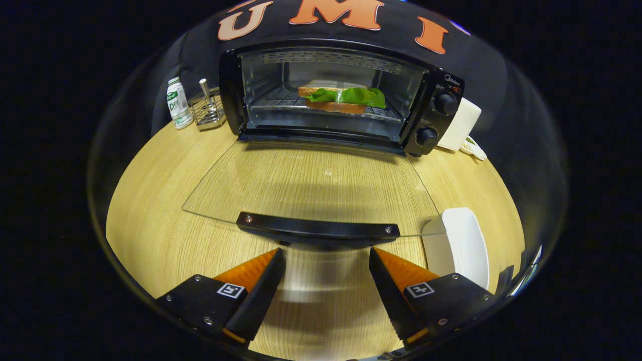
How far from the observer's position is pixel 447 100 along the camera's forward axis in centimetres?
13.8

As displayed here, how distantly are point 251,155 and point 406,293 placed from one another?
0.879 ft

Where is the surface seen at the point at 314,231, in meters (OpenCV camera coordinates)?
(-0.009, 0.039, 0.121)

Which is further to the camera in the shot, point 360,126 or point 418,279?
point 360,126

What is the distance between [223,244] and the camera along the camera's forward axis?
0.456 ft

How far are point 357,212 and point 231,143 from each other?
251 mm

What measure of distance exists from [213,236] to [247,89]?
22.5 cm

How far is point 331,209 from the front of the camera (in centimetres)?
18.8

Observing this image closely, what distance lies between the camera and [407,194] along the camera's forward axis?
0.22 m

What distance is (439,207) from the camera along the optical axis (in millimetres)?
211

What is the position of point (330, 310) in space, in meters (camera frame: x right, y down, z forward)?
(0.004, 0.130, 0.110)

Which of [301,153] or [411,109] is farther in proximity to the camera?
[301,153]

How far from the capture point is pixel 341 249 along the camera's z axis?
0.512 ft

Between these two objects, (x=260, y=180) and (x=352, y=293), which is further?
(x=260, y=180)

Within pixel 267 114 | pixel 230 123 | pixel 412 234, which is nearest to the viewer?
pixel 412 234

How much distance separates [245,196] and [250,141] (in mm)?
98

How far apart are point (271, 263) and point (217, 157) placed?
22.0cm

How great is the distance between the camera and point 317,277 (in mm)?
133

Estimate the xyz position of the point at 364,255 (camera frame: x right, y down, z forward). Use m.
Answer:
(0.040, 0.081, 0.154)

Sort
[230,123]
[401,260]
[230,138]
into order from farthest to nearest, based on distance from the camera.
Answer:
1. [230,138]
2. [230,123]
3. [401,260]

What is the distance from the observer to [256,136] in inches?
8.50

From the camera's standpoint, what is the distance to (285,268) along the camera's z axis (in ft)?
0.44

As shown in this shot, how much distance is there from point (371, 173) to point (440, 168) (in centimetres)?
17.4
